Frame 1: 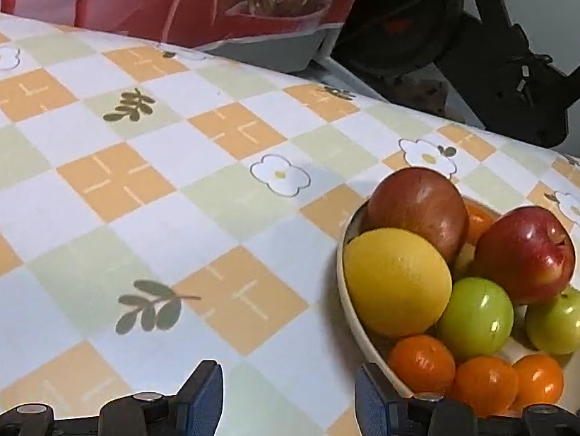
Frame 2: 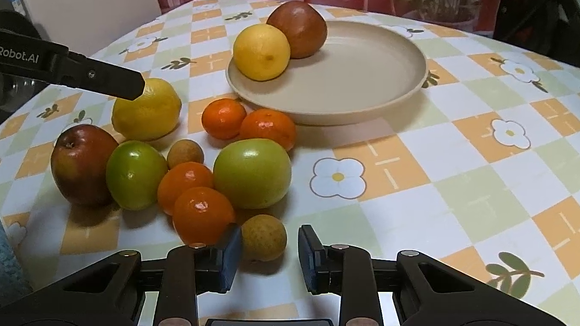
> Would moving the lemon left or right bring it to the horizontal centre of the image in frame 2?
right
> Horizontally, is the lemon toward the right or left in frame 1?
right
